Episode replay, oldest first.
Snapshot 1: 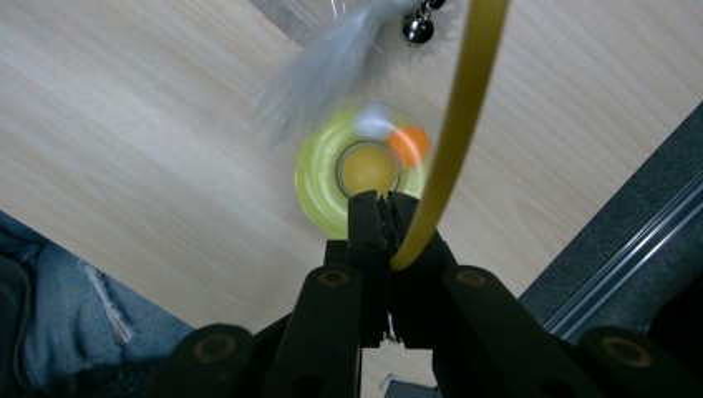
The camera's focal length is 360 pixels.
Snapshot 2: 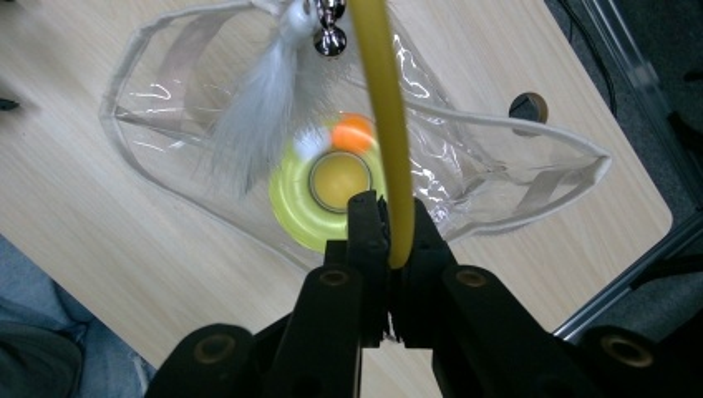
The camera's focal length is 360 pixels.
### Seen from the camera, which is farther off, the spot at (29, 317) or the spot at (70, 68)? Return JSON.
{"result": "spot at (29, 317)"}

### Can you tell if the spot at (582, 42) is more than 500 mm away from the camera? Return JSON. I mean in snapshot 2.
{"result": true}

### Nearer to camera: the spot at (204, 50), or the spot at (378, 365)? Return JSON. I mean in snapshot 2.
{"result": "spot at (204, 50)"}

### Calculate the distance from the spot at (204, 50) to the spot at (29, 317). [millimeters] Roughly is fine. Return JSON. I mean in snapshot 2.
{"result_mm": 362}

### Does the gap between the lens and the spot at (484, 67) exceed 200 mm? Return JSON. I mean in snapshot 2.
{"result": true}

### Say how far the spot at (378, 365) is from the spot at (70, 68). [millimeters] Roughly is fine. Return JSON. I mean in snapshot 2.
{"result_mm": 463}

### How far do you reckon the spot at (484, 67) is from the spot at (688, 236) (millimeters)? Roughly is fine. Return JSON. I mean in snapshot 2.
{"result_mm": 1275}

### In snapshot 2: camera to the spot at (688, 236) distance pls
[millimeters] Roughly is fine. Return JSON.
{"result_mm": 1184}

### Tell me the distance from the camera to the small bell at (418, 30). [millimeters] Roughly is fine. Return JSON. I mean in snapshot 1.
{"result_mm": 253}

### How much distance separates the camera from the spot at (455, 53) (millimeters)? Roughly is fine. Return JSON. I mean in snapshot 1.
{"result_mm": 262}

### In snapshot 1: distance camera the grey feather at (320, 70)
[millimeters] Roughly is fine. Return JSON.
{"result_mm": 264}

